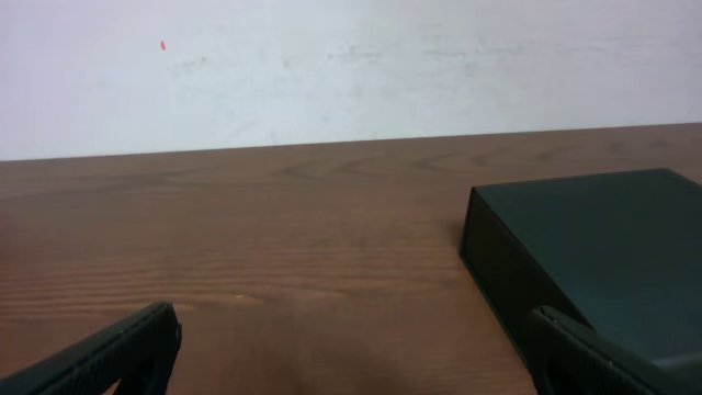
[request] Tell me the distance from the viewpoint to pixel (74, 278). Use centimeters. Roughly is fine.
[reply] 35 cm.
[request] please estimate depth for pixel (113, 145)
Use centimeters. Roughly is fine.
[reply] 57 cm.
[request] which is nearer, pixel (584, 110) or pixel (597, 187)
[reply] Pixel (597, 187).
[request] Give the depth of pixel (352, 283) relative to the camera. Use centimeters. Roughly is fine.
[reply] 33 cm.
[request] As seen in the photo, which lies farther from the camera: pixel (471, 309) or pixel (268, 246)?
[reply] Pixel (268, 246).
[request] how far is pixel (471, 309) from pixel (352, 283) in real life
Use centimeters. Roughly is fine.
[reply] 11 cm.
